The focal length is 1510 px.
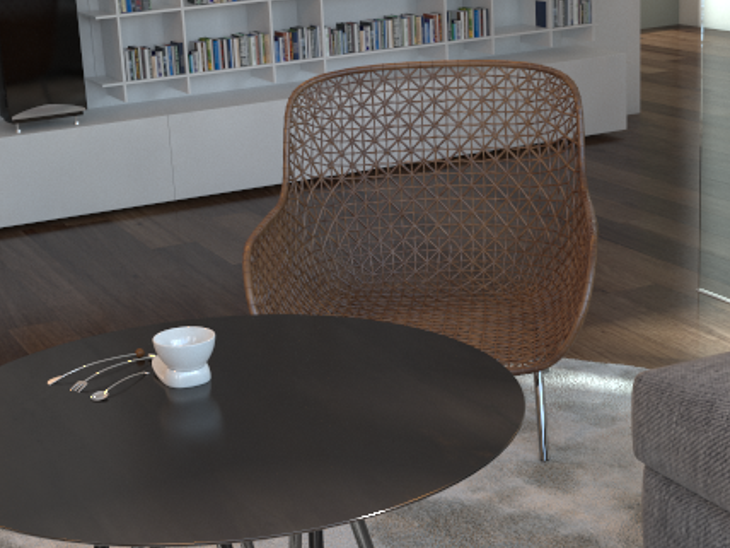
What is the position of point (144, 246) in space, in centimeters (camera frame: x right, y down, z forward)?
(-71, -9, 484)

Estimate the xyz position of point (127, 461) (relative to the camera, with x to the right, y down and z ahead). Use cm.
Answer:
(-31, 24, 192)

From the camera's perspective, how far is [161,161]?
5.30 m

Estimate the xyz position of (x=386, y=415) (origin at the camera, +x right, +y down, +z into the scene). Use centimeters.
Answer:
(3, 19, 204)

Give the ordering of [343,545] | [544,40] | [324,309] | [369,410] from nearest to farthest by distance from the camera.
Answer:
1. [369,410]
2. [343,545]
3. [324,309]
4. [544,40]

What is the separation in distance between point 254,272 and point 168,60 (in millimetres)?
2471

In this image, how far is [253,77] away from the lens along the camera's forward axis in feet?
18.9

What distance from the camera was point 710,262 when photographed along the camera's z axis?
4016 mm

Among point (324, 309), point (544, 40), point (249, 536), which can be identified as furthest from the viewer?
point (544, 40)

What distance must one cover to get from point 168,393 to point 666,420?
0.75 metres

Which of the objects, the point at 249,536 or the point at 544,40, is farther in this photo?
the point at 544,40

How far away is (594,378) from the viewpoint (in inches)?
135

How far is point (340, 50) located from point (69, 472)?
3.92 m

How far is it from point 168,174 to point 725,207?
84.6 inches

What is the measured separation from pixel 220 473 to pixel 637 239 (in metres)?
2.93

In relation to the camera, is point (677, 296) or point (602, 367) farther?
point (677, 296)

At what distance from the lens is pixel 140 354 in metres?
2.31

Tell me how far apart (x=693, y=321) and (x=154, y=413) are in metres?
2.08

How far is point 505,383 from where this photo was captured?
84.0 inches

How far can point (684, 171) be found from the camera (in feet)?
17.9

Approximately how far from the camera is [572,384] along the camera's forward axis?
3403 millimetres

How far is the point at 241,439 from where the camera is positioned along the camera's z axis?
1978mm

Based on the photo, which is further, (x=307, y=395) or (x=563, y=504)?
(x=563, y=504)
